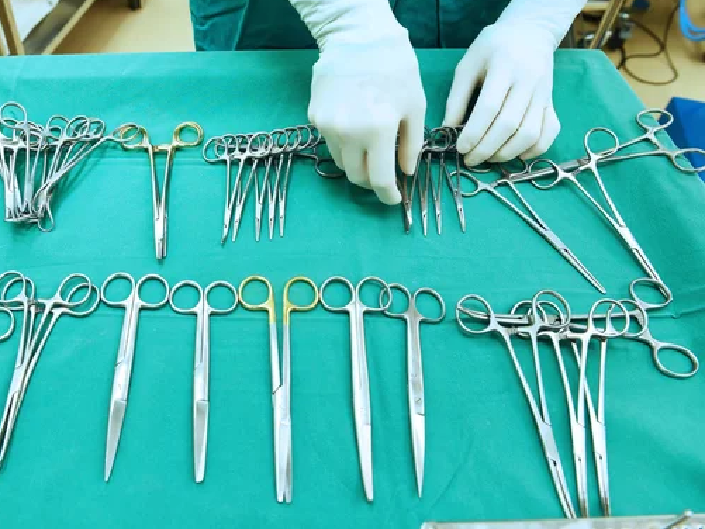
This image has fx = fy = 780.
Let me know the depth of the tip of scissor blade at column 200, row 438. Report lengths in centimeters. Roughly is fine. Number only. 53
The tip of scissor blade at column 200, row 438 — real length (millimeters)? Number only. 55
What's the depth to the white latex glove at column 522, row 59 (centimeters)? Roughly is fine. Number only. 67
